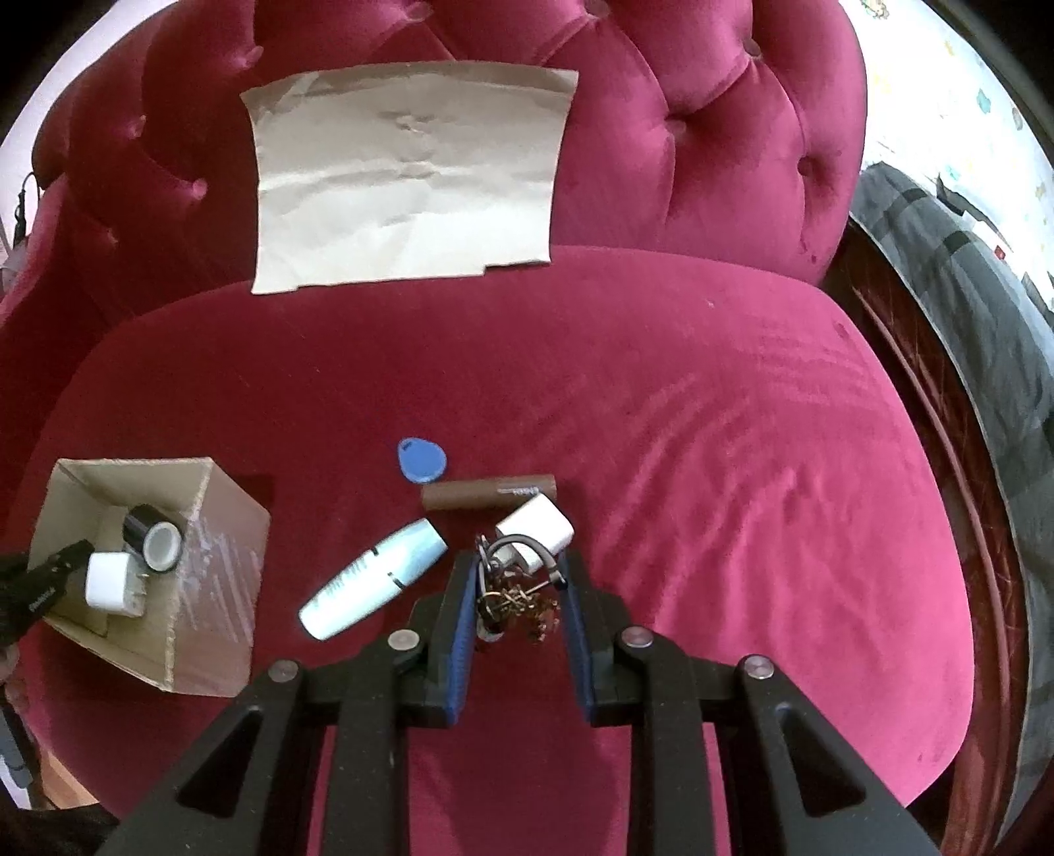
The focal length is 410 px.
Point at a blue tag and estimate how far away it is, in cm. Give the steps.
Location: (422, 461)
Edges: (399, 460), (446, 460)
Apparent size = 446 − 399 = 47 px
Physical size ≈ 2.9 cm
Depth = focal length × physical size ÷ apparent size = 410 × 2.9 ÷ 47 = 25.3 cm
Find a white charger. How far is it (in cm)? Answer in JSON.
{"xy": [535, 518], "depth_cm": 20.0}
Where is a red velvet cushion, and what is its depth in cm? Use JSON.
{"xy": [733, 453], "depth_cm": 25.3}
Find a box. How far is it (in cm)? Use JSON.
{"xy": [203, 646], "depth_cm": 13.4}
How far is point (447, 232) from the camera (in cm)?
34.7
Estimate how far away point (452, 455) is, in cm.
24.6
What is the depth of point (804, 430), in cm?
26.7
